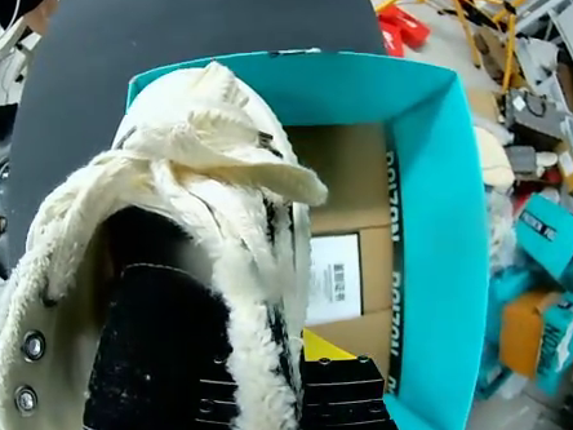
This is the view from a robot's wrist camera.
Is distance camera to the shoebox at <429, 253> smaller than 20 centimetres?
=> no
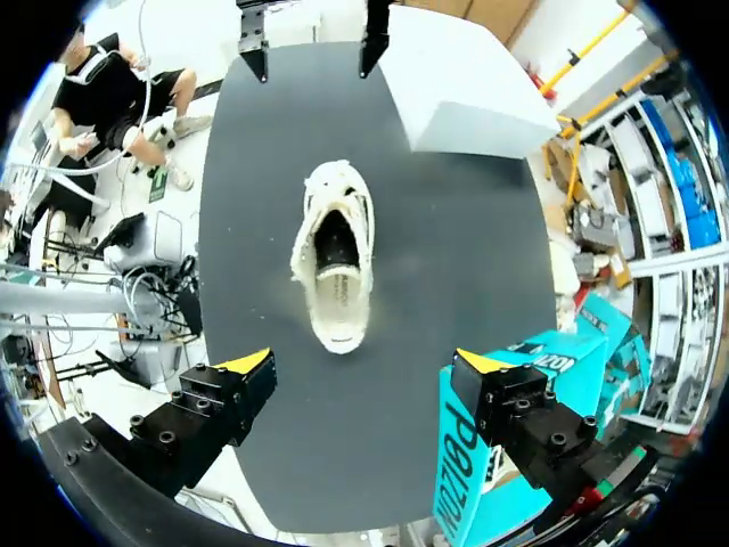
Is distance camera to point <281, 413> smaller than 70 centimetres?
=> yes
